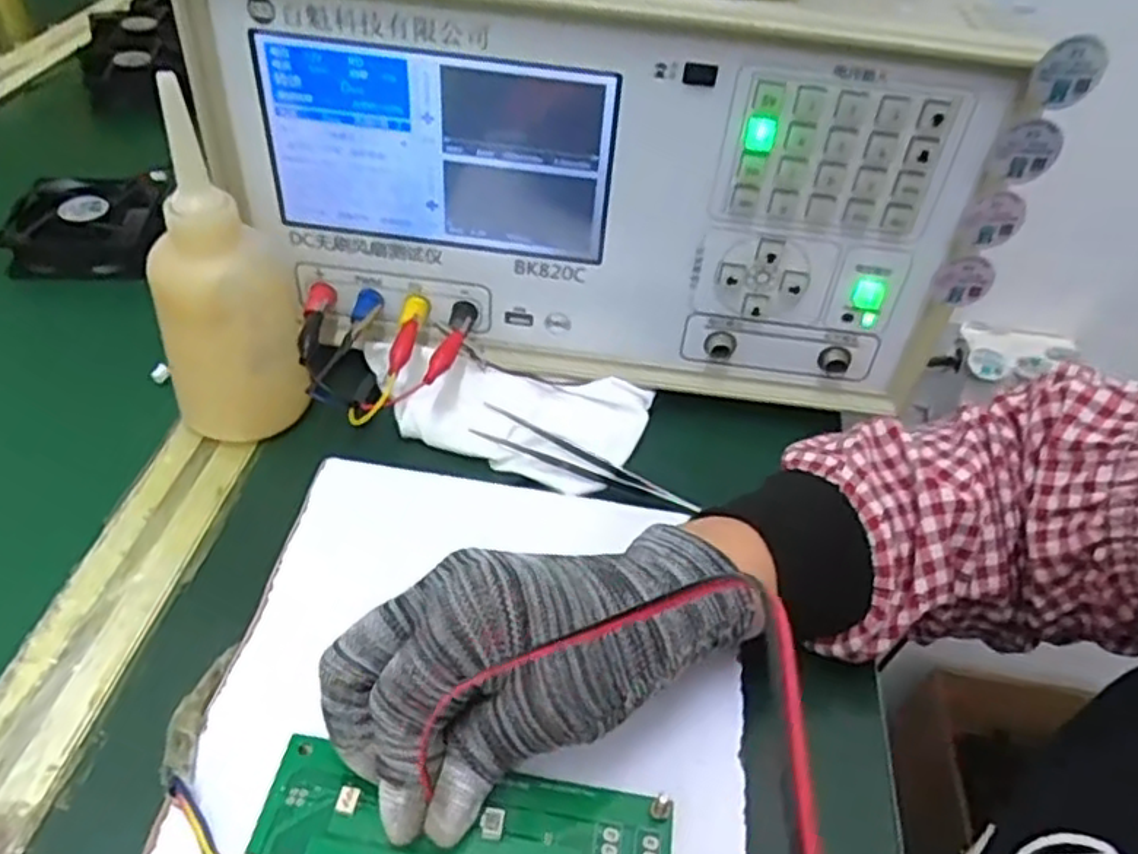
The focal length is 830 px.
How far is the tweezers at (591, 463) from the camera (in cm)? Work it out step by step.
Edges: (484, 406), (698, 512)
Actual size parallel to the image plane ~ 11.6 cm
Apparent size = sqrt((698 - 484)**2 + (512 - 406)**2) = 239 px
Distance = focal length * actual size / apparent size = 830 * 11.6 / 239 = 40.3 cm
